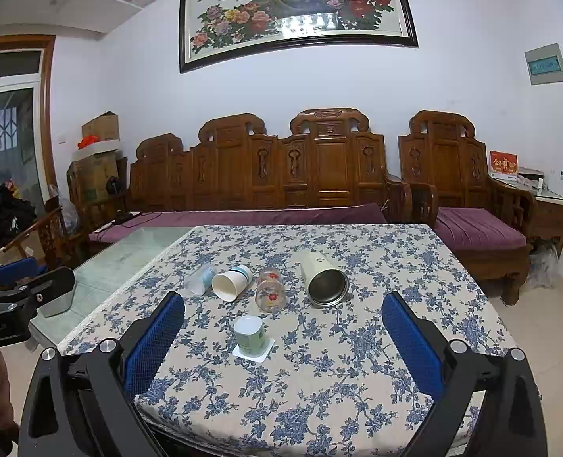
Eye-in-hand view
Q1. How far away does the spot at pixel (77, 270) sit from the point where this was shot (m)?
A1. About 0.725 m from the camera.

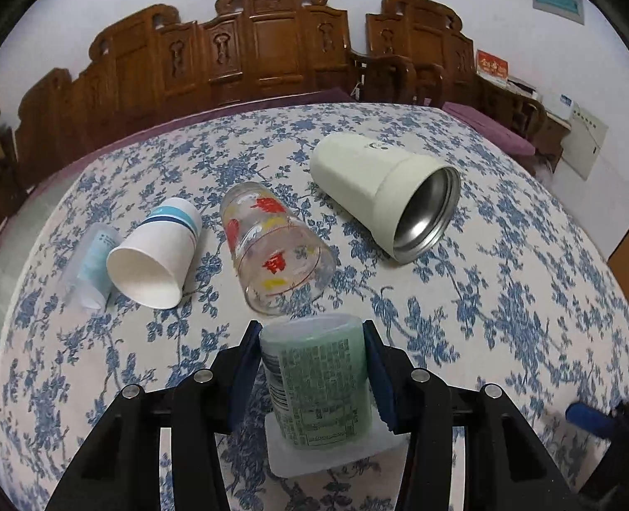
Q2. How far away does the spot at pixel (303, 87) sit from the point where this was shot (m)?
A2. About 1.014 m from the camera.

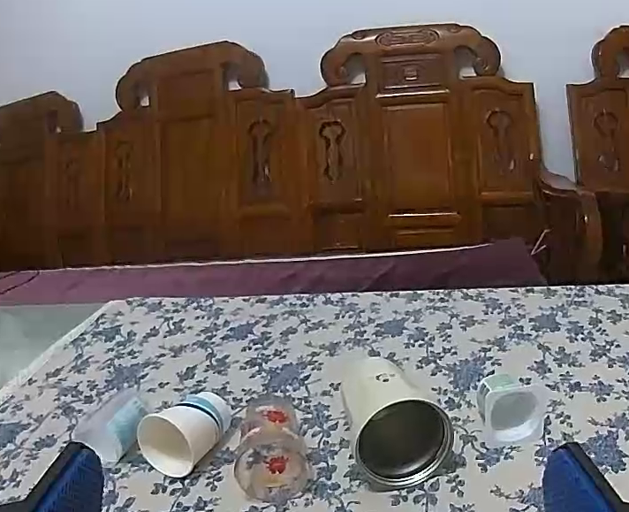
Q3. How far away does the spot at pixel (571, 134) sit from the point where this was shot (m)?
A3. About 1.457 m from the camera.

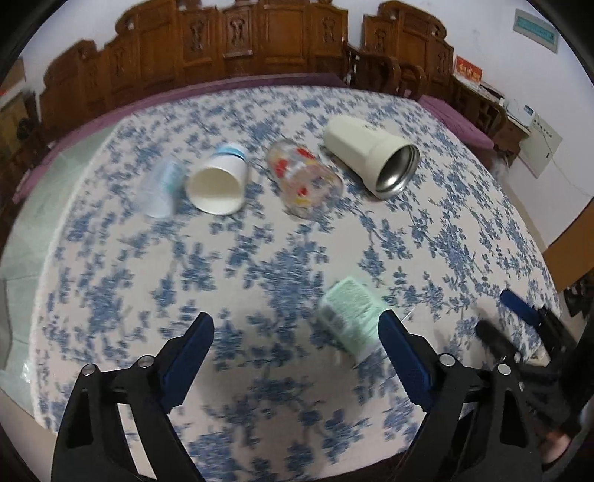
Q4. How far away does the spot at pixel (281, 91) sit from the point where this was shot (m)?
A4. About 0.520 m from the camera.

